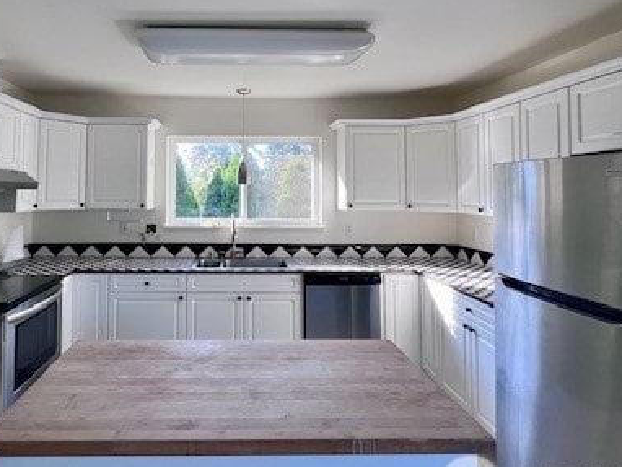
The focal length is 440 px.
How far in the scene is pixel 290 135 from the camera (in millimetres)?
4194

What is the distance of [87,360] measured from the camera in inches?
62.1

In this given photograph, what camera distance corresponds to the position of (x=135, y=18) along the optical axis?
2030 mm

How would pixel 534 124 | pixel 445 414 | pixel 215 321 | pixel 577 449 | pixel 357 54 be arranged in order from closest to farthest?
pixel 445 414 < pixel 577 449 < pixel 357 54 < pixel 534 124 < pixel 215 321

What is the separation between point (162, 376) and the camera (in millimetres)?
1499

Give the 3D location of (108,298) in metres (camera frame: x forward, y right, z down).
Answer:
(3.38, -1.64, 0.52)

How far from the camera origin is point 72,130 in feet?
11.1

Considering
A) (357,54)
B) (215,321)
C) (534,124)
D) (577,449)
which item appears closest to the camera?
(577,449)

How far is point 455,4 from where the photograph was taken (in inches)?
84.2

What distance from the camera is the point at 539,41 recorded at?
9.10ft

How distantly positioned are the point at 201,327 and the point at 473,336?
193 centimetres

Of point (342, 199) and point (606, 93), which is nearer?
point (606, 93)

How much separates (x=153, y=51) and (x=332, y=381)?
1881 mm

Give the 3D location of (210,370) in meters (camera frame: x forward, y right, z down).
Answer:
(1.58, -0.37, 0.47)

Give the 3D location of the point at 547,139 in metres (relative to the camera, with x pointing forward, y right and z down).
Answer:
(2.77, 1.34, -0.58)

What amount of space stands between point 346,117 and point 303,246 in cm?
131

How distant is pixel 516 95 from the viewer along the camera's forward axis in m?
2.99

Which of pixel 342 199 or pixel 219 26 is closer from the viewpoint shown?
pixel 219 26

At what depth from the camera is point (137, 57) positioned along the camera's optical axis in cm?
265

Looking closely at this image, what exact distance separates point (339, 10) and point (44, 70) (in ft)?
7.46

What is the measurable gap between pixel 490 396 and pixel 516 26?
7.06ft

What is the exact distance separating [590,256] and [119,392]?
5.83 ft

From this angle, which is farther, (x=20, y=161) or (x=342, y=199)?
(x=342, y=199)
